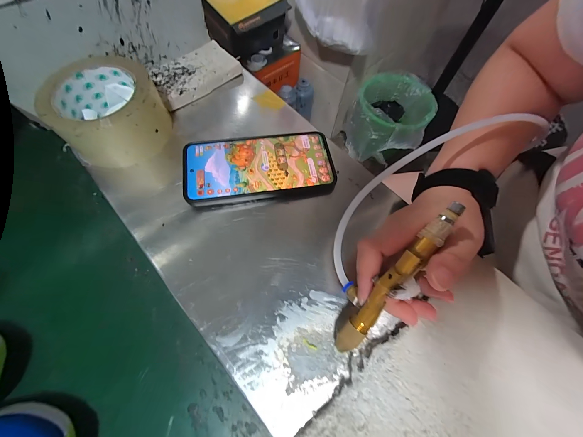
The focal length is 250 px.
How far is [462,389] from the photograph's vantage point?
19.3 centimetres

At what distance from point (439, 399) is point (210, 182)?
0.276 meters

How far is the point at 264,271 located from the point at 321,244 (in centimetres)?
6.4

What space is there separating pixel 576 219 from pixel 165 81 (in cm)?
42.8

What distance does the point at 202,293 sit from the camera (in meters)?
0.225

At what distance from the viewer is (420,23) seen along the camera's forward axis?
1.026 metres

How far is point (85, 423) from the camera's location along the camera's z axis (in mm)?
201

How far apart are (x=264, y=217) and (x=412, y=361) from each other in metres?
0.184

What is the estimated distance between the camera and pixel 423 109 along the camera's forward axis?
97.6 cm

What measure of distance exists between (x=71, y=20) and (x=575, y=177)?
457 mm

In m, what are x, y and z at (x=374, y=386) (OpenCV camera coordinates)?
(0.065, 0.131, 0.192)

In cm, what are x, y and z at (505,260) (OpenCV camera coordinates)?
(23.9, 4.7, 27.4)

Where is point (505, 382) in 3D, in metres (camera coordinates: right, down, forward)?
(0.172, 0.132, 0.198)

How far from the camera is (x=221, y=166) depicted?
267 millimetres

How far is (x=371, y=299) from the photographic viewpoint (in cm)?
17.7

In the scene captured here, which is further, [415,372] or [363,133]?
[363,133]

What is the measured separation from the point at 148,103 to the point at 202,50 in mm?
147

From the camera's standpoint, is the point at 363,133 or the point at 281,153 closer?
the point at 281,153

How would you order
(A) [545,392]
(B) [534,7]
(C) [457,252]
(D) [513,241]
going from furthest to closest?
(B) [534,7] → (D) [513,241] → (A) [545,392] → (C) [457,252]

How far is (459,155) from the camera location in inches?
9.20

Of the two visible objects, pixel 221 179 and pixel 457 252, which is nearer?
pixel 457 252

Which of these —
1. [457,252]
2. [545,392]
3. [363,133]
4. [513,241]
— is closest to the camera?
[457,252]

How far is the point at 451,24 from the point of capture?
1147 mm
